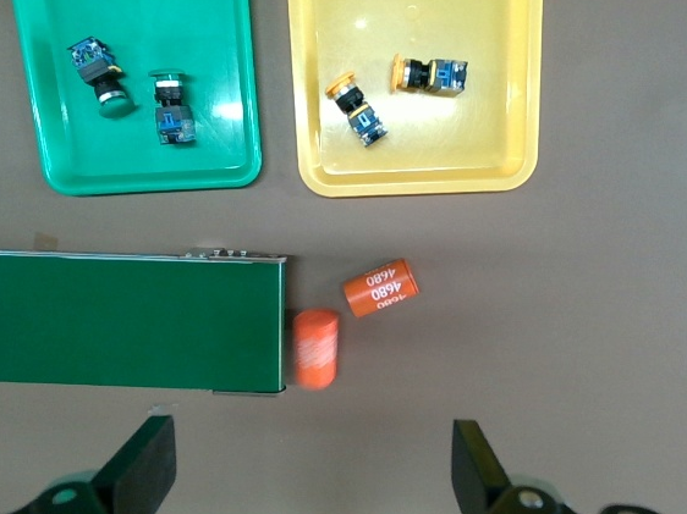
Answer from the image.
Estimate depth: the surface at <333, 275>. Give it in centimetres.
57.6 cm.

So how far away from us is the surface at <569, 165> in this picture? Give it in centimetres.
54.0 cm.

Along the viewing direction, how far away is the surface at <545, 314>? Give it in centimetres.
57.4 cm.

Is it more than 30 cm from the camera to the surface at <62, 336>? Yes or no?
Yes.

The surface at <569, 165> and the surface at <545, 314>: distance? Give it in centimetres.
18.0 cm.

